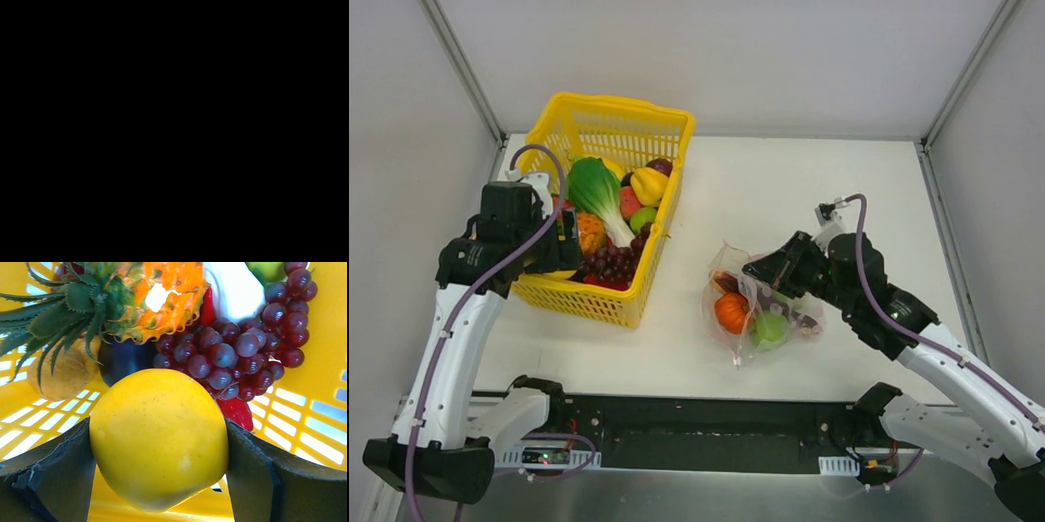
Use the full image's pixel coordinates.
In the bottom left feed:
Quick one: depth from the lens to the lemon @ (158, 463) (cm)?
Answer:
Roughly 10 cm
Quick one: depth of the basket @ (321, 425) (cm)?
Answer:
Roughly 20 cm
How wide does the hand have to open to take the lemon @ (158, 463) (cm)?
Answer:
Roughly 7 cm
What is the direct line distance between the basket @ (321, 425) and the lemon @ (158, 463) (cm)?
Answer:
Roughly 16 cm
